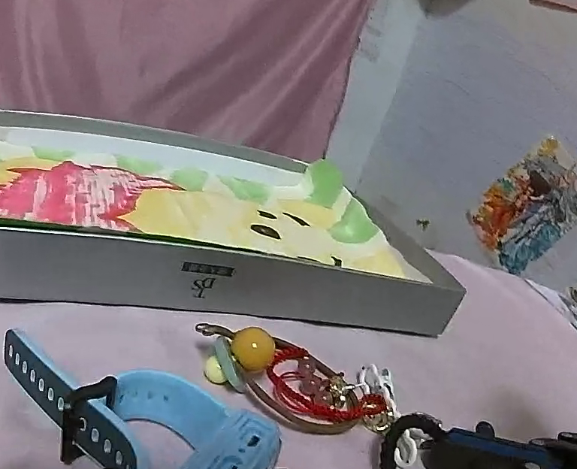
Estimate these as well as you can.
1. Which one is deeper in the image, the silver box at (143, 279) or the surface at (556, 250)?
surface at (556, 250)
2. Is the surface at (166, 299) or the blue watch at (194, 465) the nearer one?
blue watch at (194, 465)
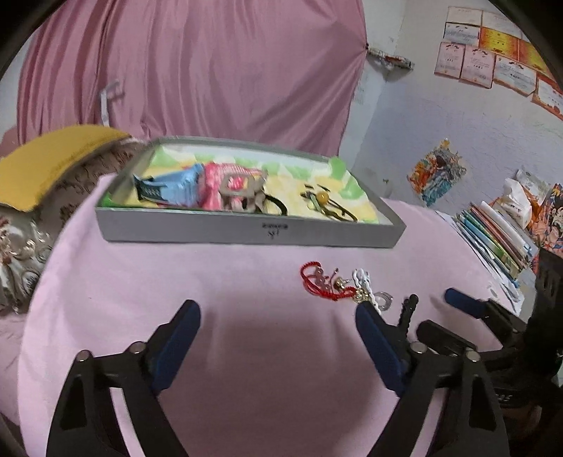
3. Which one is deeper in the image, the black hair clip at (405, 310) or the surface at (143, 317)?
black hair clip at (405, 310)
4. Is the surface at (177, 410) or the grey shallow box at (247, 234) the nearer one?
surface at (177, 410)
